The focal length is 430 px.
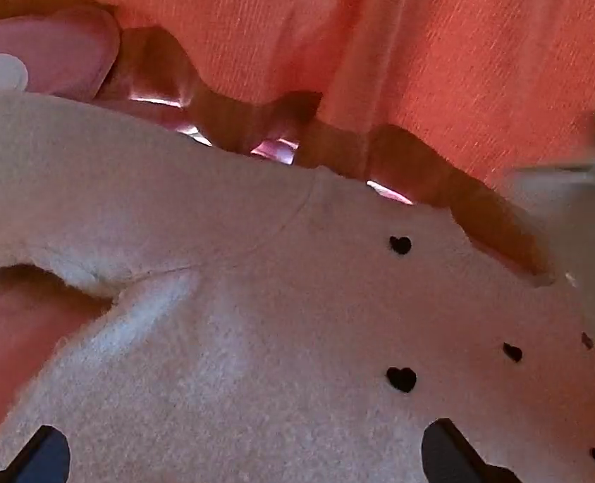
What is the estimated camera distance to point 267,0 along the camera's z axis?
264 millimetres

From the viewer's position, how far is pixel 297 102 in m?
0.361

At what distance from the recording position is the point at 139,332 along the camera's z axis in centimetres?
19.0

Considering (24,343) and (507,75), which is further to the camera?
(507,75)

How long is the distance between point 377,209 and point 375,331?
13.6 cm

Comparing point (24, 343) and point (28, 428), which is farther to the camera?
point (24, 343)

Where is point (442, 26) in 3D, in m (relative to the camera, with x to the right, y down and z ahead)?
(0.110, -0.162, 0.285)

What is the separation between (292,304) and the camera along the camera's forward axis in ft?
0.818

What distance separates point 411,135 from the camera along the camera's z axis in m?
0.358

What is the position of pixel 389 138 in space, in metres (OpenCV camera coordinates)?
(0.080, -0.091, 0.367)

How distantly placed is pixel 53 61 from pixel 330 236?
0.812 feet

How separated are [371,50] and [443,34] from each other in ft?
0.187

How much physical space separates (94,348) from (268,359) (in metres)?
0.085

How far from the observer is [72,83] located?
0.284m

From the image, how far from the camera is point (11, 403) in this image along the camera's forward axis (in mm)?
148

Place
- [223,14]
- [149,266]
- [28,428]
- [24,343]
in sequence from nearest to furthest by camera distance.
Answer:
[28,428] → [24,343] → [149,266] → [223,14]

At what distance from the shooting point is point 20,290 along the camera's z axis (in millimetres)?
199

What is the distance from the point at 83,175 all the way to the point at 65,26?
135 mm

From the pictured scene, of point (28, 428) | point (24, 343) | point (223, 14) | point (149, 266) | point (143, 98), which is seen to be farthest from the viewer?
point (143, 98)

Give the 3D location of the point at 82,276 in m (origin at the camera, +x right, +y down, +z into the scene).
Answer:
(-0.104, 0.015, 0.194)

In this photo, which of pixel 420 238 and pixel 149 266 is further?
pixel 420 238

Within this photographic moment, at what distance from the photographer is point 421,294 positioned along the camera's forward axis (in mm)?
307

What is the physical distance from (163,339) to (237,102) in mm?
210
